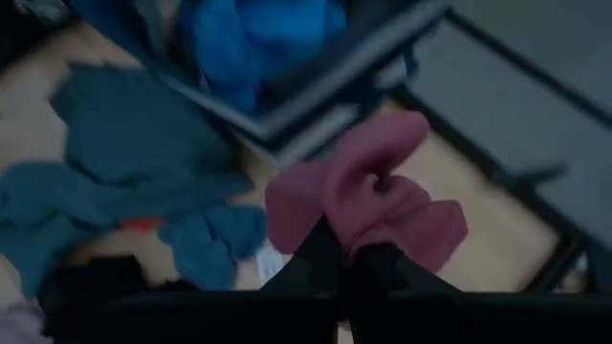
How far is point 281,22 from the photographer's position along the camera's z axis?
0.334 meters

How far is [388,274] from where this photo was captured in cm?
6.4

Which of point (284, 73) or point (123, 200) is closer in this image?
point (284, 73)

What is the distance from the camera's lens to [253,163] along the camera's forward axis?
1.588 ft

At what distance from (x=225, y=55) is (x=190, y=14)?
0.062 m

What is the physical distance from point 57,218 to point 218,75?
337 mm

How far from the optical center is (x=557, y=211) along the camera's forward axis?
1.451ft

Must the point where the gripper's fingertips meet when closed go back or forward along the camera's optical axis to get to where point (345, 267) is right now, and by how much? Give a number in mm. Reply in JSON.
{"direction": "back", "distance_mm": 25}

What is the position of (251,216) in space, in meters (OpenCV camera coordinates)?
(-0.085, 0.062, 0.447)

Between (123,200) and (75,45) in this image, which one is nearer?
(123,200)

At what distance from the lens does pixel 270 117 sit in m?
0.263

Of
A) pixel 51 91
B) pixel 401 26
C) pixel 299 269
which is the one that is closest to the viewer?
pixel 299 269

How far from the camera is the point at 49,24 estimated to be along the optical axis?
0.550 m

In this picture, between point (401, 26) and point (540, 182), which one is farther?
point (540, 182)

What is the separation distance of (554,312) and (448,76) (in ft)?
1.824

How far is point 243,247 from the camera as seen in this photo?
0.433 meters

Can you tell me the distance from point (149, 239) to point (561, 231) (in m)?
0.595

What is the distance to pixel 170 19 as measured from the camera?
37.1 centimetres

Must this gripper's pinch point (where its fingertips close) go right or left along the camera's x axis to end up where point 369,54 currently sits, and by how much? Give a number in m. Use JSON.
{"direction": "right", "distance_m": 0.042}

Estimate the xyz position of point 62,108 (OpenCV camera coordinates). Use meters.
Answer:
(-0.334, -0.088, 0.412)

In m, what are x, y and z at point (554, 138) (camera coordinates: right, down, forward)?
(0.384, -0.056, 0.481)

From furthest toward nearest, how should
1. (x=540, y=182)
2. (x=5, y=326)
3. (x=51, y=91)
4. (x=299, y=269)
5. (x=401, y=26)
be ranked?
1. (x=51, y=91)
2. (x=540, y=182)
3. (x=5, y=326)
4. (x=401, y=26)
5. (x=299, y=269)

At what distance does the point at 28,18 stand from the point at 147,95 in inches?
12.96

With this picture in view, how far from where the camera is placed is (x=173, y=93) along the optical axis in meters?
0.413

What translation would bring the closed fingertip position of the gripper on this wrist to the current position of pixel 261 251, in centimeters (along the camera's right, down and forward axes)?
(-7.9, 9.3, 33.1)

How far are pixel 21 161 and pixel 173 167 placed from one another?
28.0cm

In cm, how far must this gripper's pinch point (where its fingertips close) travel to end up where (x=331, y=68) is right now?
19.9
